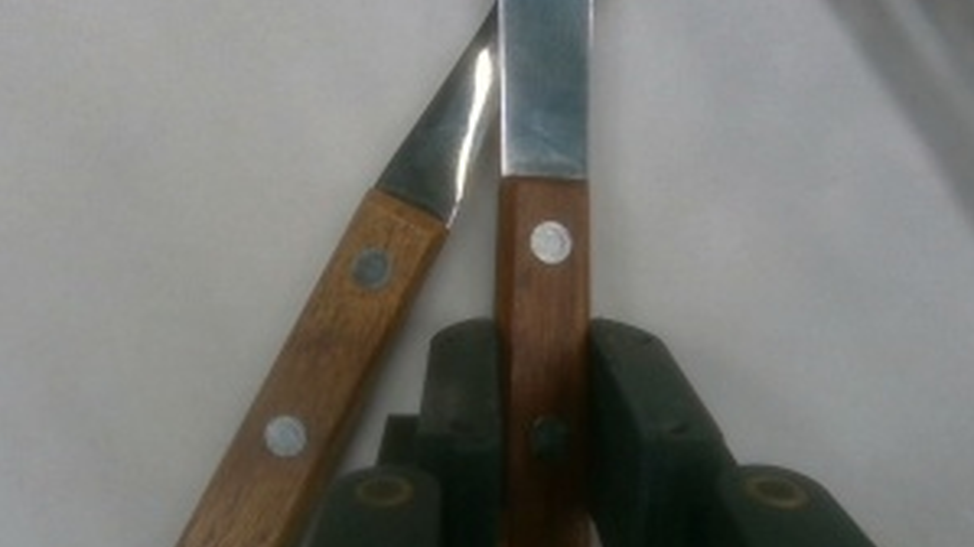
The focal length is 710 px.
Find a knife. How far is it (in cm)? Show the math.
Pixel: (542, 343)
Edges: (500, 328), (587, 328)
Apparent size = 587 - 500 = 87 px
True size ≈ 1.1 cm
Depth = focal length * true size / apparent size = 710 * 1.1 / 87 = 9.0 cm
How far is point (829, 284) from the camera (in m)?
0.11
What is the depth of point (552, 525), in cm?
8.6
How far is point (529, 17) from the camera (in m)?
0.09
